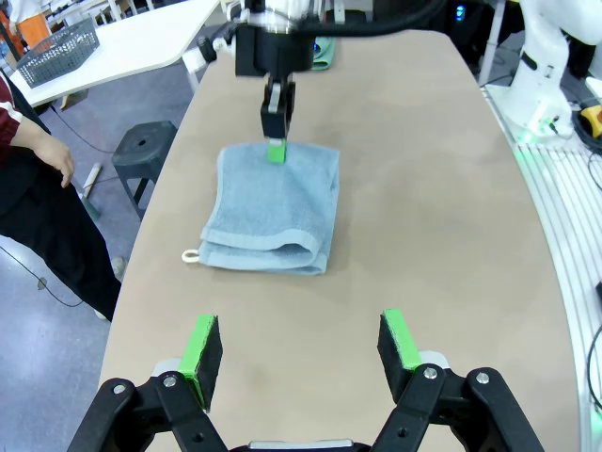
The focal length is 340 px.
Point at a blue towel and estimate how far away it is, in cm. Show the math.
Position in the image: (270, 223)
Opposite edges: (217, 199), (335, 215)
Apparent span = sqrt((335 - 217)^2 + (215 - 199)^2) = 119 px
True span ≈ 15.7 cm
Depth = focal length * true span / apparent span = 340 * 15.7 / 119 = 44.9 cm
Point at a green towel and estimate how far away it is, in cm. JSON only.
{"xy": [324, 44], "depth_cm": 66.3}
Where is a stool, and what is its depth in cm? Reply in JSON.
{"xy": [138, 157], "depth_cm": 128.2}
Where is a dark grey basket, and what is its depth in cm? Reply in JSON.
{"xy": [66, 49], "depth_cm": 97.4}
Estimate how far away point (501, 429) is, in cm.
6.7
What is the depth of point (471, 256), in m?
0.401
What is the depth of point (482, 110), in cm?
55.3
